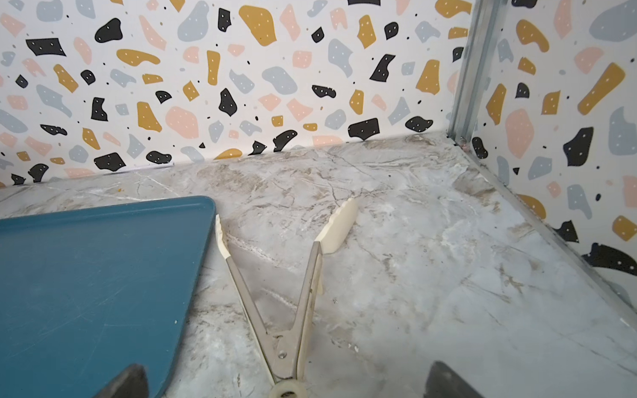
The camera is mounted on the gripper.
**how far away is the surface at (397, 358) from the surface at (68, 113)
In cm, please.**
62.1cm

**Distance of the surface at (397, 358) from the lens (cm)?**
23.1cm

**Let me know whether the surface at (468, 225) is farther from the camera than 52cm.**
no

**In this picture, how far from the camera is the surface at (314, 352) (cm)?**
23.6cm

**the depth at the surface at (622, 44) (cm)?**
32.2cm

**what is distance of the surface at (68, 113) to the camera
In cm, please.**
47.4cm

